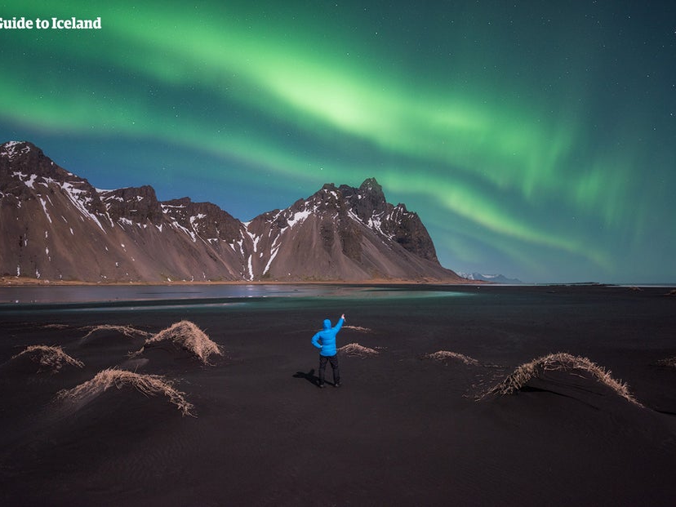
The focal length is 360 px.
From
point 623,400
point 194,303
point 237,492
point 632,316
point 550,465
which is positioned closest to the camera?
point 237,492

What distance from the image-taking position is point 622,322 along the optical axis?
28059 mm

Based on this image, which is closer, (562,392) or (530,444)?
(530,444)

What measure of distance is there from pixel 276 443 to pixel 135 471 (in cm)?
238

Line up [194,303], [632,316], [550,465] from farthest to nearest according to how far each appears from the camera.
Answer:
[194,303]
[632,316]
[550,465]

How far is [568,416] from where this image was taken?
7.84m

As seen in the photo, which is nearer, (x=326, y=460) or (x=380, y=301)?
(x=326, y=460)

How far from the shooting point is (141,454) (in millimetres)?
6276

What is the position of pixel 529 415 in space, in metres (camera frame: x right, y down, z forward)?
(4.27, 3.64, 8.05)

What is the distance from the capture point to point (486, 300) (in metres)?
58.7

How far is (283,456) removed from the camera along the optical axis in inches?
248

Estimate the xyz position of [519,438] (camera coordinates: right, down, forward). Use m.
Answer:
(3.58, 3.67, 7.12)

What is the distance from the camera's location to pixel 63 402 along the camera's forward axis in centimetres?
868

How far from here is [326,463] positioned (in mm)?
6061

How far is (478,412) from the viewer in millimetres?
8530

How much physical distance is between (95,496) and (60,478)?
3.17 feet

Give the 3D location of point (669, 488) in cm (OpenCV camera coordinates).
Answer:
(493, 351, 541)

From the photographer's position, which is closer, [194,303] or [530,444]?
[530,444]

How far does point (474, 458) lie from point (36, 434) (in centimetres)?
839

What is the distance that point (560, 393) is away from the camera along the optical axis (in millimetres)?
8511

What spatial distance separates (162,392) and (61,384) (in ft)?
14.5

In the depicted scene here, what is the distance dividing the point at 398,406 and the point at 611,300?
65519 millimetres

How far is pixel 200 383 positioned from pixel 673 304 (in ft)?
195
